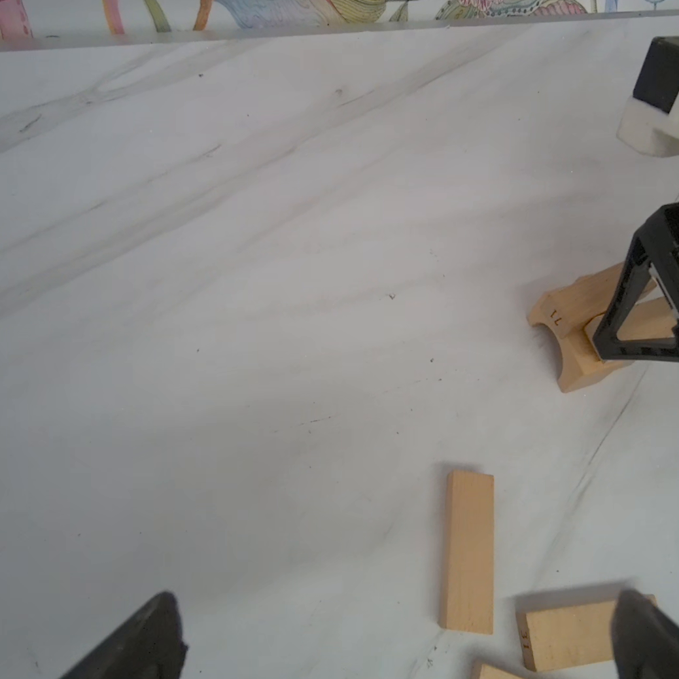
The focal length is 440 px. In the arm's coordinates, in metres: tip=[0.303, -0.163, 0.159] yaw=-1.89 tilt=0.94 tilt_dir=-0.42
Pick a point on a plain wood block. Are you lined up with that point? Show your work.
Plain wood block: at (564, 636)
Spot straight below the gripper: (356, 612)
Gap right in the picture ≈ 0.106 m
Gap up in the picture ≈ -0.011 m
Picture right, in the arm's axes = (cos(yaw), sin(yaw)) = (cos(-1.89), sin(-1.89)) = (-0.314, -0.949)
Picture up, in the arm's axes = (-sin(yaw), cos(yaw)) = (0.949, -0.314)
Move = gap right · picture right + gap up · picture up = 0.106 · (-0.314, -0.949) + (-0.011) · (0.949, -0.314) = (-0.044, -0.097) m
New position = tip + move = (0.303, -0.163) + (-0.044, -0.097) = (0.259, -0.260) m
Length of the move = √((-0.044)² + (-0.097)²) = 0.107 m
Lined up (within 0.02 m)? 0.107 ≥ 0.02, so no
